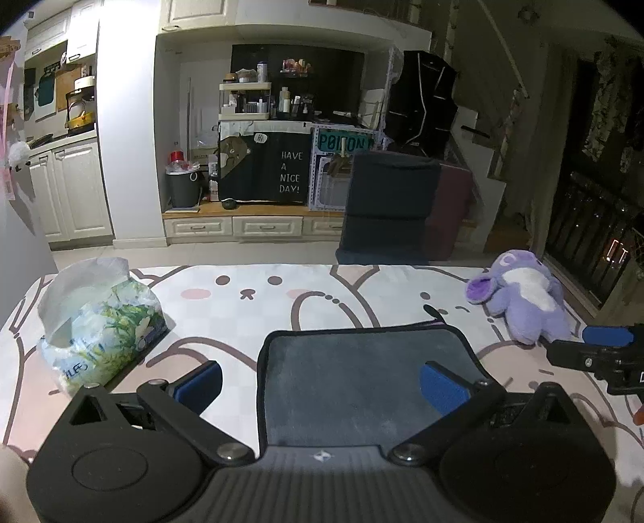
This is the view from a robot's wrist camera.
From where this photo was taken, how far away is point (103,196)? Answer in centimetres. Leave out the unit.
165.1

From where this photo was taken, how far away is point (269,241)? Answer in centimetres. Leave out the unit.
208.5

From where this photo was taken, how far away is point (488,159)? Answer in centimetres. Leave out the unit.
187.9

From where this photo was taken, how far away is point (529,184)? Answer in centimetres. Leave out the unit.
238.7

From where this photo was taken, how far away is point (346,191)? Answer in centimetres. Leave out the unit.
195.4

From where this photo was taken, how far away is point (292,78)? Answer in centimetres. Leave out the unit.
156.6

